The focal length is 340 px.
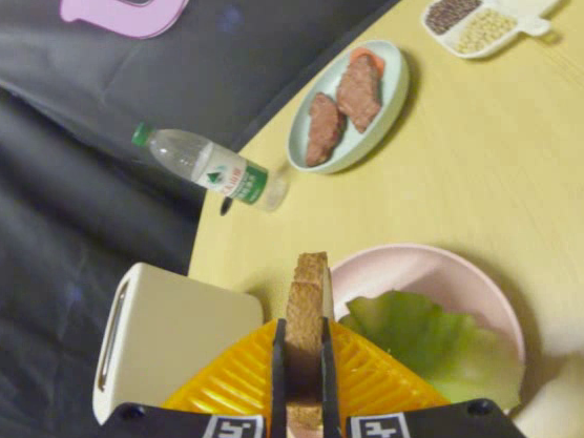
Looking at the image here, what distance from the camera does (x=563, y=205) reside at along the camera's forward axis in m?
0.167

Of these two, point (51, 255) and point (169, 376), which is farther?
point (51, 255)

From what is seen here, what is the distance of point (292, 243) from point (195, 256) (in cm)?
35.6

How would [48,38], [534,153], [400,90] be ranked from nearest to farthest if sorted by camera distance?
[534,153]
[400,90]
[48,38]

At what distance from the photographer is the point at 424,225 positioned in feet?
0.863

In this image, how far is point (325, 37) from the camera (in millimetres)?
624

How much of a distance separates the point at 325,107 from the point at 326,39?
1.004 ft

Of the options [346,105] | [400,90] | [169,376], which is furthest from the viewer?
[346,105]

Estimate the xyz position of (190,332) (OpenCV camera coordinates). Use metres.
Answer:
(-0.099, 0.128, 0.311)

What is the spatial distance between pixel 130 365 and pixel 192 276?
16.32 inches

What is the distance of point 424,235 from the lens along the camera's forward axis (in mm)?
259

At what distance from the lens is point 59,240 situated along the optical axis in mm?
729

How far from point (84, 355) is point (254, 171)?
0.699 m

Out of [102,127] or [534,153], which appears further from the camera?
[102,127]

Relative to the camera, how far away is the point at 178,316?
31.2 cm

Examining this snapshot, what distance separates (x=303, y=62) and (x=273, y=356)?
2.377ft

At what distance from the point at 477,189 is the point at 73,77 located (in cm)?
95.0

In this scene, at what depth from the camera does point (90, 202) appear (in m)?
0.806

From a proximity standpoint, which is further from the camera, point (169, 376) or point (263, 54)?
point (263, 54)

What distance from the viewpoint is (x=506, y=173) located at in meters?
0.214

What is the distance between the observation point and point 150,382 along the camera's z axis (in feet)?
0.850

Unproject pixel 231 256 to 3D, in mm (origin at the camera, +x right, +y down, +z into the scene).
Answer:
(-97, 71, 549)

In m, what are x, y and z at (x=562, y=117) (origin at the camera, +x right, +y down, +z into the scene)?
(0.197, -0.080, 0.183)
